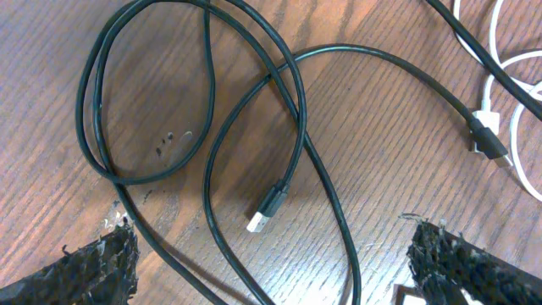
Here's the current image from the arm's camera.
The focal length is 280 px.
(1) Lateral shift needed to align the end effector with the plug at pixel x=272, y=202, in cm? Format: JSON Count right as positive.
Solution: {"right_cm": 0.2}
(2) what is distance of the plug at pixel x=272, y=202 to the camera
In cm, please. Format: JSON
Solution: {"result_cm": 16.0}
